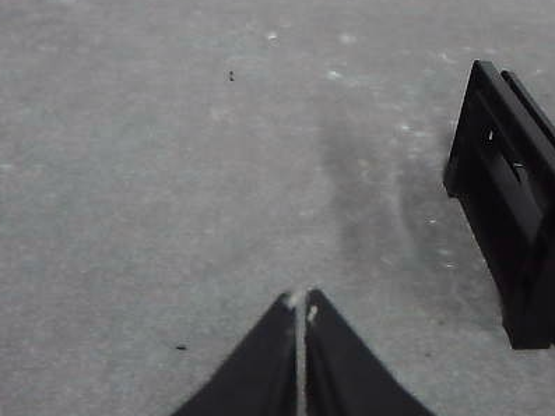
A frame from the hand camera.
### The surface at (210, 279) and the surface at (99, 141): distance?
13.9 centimeters

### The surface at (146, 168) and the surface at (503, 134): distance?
19.6 centimeters

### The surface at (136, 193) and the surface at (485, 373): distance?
19.7 centimeters

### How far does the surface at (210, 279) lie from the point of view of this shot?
29.7 centimeters

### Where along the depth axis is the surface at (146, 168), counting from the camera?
36.6 centimeters

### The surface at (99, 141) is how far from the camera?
38.7 centimeters

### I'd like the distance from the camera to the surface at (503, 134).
28.2 centimeters

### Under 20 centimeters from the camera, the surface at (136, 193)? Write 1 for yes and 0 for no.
0

